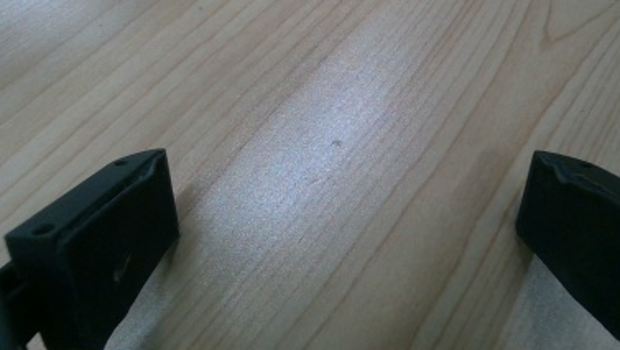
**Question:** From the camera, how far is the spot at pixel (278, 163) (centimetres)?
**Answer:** 10.5cm

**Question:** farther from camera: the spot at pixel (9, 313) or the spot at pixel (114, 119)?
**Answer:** The spot at pixel (114, 119)

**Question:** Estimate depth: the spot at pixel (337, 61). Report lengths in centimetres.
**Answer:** 11.9cm

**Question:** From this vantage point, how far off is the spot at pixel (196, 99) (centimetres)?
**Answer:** 11.4cm

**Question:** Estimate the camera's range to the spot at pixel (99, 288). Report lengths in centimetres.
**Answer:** 6.4cm

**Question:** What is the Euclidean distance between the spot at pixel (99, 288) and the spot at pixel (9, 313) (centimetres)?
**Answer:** 1.3cm

